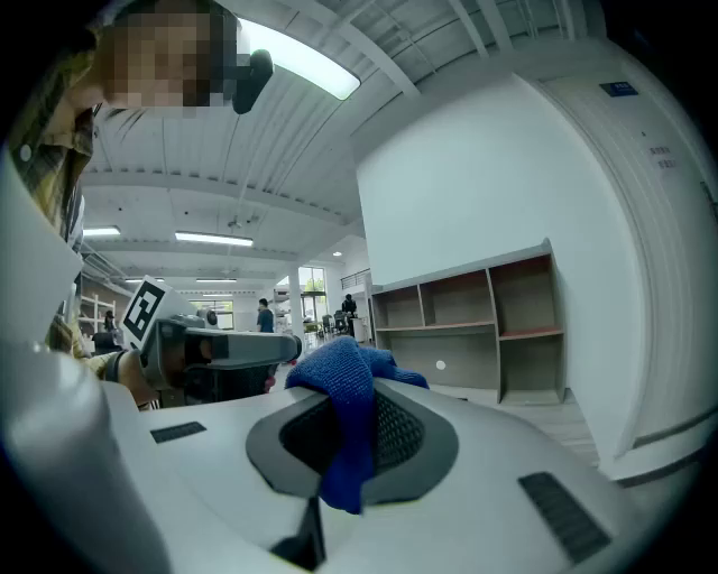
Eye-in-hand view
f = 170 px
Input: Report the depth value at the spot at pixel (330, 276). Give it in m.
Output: 4.36
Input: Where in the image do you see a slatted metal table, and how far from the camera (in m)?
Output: No slatted metal table in view
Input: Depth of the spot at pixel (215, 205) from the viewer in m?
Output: 1.88
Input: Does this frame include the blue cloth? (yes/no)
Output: Yes
